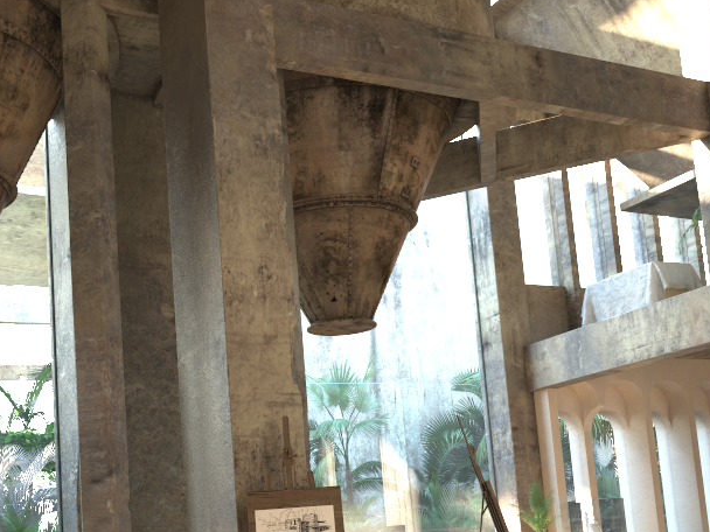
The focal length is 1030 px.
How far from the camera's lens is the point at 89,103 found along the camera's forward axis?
9.54m

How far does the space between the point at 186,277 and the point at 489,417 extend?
27.7 feet

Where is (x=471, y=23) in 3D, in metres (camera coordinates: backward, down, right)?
(-11.70, -2.58, 1.24)

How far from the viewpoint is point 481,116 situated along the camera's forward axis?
1174 centimetres

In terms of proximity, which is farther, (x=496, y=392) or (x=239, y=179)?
(x=496, y=392)

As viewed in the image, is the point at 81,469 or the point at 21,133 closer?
the point at 81,469

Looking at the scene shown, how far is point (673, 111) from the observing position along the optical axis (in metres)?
12.6

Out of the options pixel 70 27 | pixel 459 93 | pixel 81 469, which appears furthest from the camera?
pixel 459 93

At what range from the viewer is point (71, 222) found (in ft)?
30.5

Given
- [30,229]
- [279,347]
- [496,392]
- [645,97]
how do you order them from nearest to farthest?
[279,347]
[645,97]
[496,392]
[30,229]

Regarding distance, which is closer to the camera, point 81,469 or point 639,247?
point 81,469

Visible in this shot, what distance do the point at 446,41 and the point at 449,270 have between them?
51.9 metres

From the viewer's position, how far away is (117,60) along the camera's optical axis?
11.1 metres

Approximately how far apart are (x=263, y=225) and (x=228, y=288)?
2.11 feet

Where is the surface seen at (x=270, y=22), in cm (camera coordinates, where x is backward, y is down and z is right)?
(-901, -203, -72)

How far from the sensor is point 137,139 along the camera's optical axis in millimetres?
11992

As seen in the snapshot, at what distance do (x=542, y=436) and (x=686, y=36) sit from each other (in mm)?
5984

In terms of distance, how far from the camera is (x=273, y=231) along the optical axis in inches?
332

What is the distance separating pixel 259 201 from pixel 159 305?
3.54 metres

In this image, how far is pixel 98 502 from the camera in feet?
28.1

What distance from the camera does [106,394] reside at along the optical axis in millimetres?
8794

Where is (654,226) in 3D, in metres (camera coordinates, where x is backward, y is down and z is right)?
(-18.16, -0.63, 5.11)

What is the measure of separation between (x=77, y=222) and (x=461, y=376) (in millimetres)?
48326
